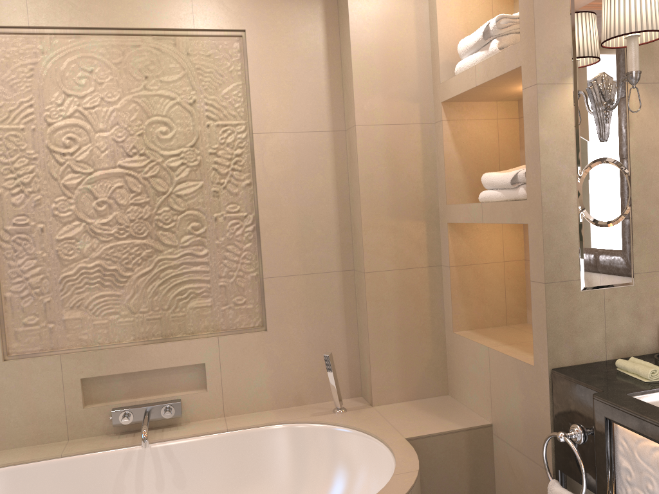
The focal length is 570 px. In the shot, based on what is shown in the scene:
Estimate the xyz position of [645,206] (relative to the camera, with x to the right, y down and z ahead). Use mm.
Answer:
(1073, -137, 1940)

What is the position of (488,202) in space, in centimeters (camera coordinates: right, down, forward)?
(60, -17, 216)

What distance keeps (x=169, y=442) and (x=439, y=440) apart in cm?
108

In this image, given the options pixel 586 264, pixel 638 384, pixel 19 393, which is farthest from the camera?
pixel 19 393

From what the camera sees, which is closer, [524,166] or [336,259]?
[524,166]

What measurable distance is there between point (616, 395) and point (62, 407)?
2.06 meters

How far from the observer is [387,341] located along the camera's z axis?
2.54m

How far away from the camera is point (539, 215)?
6.08 ft

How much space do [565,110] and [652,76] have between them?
358 mm

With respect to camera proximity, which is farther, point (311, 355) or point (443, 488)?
point (311, 355)

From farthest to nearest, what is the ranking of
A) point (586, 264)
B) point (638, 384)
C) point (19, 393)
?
point (19, 393), point (586, 264), point (638, 384)

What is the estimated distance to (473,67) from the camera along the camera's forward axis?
2186 mm

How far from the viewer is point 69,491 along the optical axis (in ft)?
7.19

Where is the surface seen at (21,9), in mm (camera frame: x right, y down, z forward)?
(-1216, -937, 2254)

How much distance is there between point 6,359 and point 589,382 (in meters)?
2.17

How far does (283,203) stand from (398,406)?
103 centimetres

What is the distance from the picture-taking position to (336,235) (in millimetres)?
2616

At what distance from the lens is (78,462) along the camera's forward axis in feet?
7.31

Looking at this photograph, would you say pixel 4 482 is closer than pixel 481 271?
Yes

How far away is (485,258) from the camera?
256 centimetres

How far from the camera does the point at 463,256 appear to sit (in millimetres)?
2533

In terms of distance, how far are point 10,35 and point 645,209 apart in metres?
2.47

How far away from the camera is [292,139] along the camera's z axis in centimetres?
255
